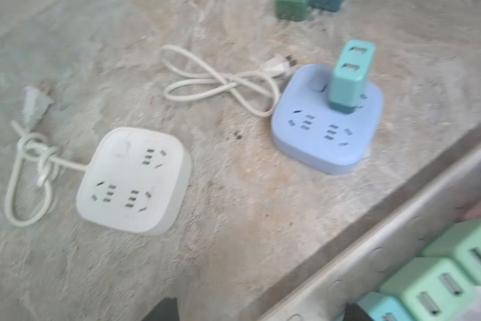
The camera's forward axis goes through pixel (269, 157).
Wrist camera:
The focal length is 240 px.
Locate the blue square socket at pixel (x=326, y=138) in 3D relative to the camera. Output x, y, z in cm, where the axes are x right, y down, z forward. (6.5, -3.1, 23.0)
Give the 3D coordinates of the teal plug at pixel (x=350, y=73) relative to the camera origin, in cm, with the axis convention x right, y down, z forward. (7.6, -7.7, 19.7)
